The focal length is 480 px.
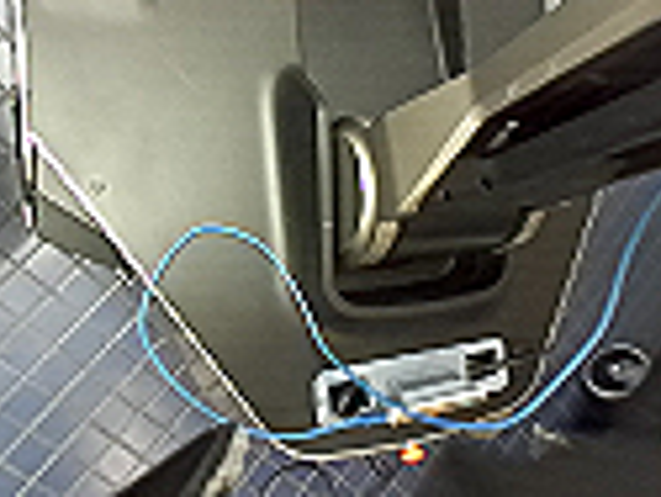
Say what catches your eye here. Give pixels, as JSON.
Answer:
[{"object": "thin blue cable", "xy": [208, 229]}]

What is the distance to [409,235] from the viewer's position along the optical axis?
1.227ft

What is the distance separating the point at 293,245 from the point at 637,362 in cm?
94.9

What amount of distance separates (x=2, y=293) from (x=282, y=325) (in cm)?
42.2

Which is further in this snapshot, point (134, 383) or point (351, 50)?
point (134, 383)

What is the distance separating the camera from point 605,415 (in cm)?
103.7

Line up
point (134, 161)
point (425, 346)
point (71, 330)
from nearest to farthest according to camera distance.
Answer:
point (134, 161), point (425, 346), point (71, 330)

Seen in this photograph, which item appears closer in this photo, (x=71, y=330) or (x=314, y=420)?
(x=314, y=420)

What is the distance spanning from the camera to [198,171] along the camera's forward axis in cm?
38.7

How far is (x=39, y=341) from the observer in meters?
0.61

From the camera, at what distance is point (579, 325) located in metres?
1.06

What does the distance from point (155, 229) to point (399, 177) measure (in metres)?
0.19

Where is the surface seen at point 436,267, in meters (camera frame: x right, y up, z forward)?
(0.115, -0.021, 0.526)

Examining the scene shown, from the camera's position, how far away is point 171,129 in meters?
0.38

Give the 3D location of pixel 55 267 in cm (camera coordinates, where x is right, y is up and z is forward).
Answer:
(-36.8, -2.5, 61.1)

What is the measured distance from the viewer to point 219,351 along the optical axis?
0.38 metres

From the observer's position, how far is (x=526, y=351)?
20.70 inches

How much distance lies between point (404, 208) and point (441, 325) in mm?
180
